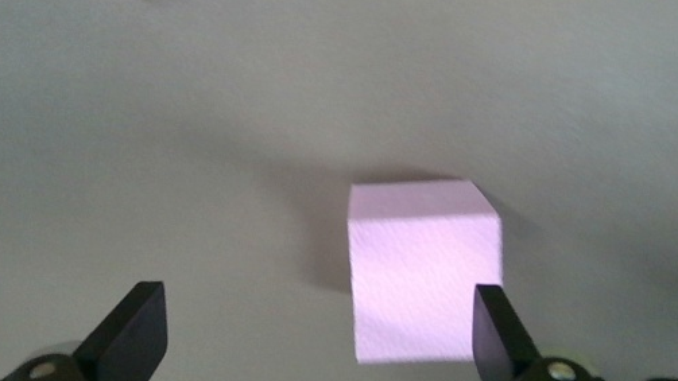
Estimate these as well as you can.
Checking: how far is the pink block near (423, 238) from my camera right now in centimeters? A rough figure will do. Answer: about 20 centimetres
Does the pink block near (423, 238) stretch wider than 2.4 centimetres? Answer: yes
